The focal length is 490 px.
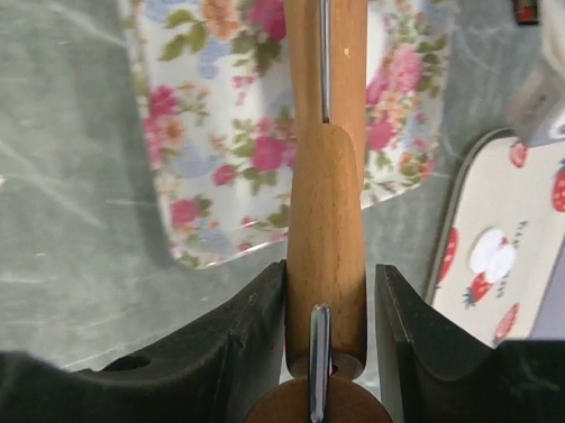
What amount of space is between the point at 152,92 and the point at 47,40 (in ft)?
0.16

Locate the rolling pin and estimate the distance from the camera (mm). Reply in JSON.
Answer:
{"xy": [326, 173], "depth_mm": 172}

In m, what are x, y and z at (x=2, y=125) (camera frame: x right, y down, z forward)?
(-0.119, -0.037, 0.227)

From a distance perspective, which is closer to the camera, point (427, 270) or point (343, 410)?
point (343, 410)

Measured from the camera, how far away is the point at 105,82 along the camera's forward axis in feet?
0.79

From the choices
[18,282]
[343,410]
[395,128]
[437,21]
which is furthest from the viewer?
[395,128]

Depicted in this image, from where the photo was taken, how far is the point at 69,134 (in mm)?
243

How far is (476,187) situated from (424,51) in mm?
166

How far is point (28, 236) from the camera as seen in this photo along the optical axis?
25.2 centimetres

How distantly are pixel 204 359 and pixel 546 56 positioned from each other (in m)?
0.21

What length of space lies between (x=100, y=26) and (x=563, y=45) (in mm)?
208

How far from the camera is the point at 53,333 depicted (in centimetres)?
28.1

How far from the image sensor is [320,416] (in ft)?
0.31

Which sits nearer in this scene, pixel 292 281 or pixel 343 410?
pixel 343 410

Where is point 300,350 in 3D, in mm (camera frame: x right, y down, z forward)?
(5, 37, 130)

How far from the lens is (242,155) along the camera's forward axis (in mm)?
294

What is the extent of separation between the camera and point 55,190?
0.821 feet

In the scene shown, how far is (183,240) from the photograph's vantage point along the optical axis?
0.30 m
